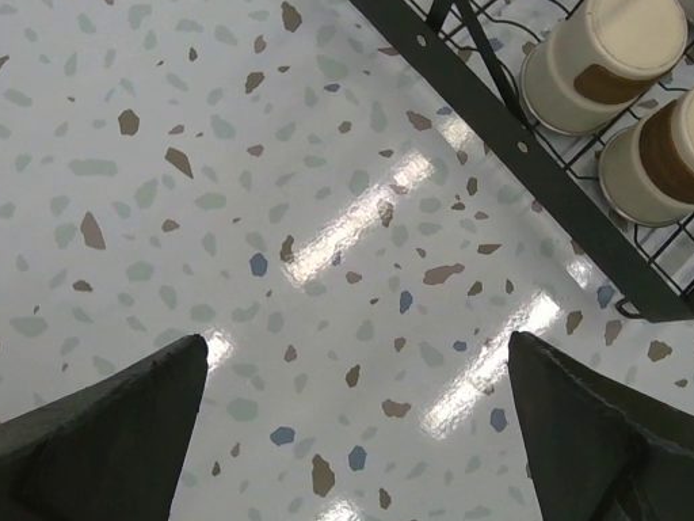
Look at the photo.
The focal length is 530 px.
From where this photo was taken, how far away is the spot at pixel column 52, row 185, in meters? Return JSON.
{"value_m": 0.367}

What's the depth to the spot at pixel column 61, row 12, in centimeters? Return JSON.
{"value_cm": 38.5}

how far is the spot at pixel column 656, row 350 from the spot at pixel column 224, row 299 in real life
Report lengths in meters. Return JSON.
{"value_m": 0.312}

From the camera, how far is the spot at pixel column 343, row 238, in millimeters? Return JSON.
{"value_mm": 372}

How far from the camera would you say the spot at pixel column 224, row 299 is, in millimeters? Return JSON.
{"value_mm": 362}

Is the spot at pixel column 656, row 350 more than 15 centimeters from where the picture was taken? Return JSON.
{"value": true}

